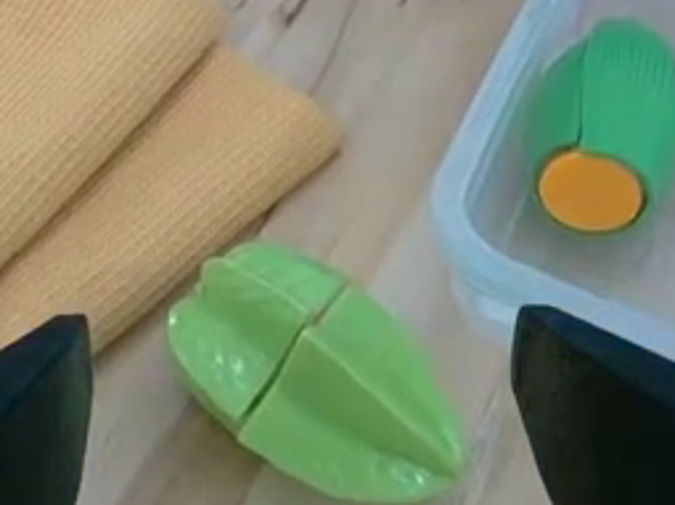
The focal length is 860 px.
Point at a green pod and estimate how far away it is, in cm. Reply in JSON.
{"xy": [303, 363], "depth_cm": 20.2}
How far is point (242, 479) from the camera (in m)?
0.218
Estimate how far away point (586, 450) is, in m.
0.088
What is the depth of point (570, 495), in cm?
9.2
